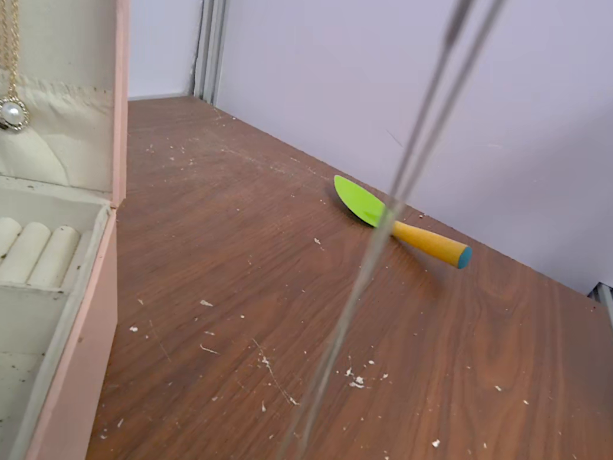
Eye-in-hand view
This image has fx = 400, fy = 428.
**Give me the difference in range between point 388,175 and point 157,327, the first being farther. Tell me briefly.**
Looks like 39.8 centimetres.

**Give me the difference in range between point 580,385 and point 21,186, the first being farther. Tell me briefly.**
Looks like 13.7 centimetres.

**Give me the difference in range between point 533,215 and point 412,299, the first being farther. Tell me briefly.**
Looks like 20.3 centimetres.

